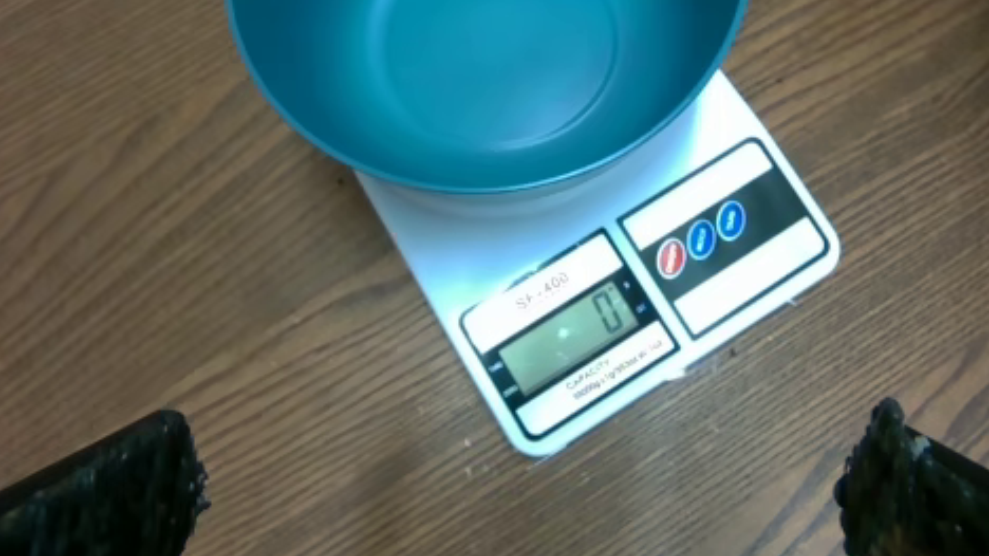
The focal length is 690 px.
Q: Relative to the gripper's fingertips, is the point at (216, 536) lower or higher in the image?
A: Lower
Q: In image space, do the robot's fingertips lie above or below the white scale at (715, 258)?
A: Below
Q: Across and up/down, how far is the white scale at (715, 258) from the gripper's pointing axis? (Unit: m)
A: 0.071 meters right, 0.065 meters down
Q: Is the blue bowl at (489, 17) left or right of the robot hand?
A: Left
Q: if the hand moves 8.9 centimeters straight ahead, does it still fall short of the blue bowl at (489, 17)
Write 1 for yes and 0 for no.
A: 1
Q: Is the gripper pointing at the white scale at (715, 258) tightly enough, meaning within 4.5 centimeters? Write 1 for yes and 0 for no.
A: 0
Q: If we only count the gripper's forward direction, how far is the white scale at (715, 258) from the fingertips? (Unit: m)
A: 0.164 meters
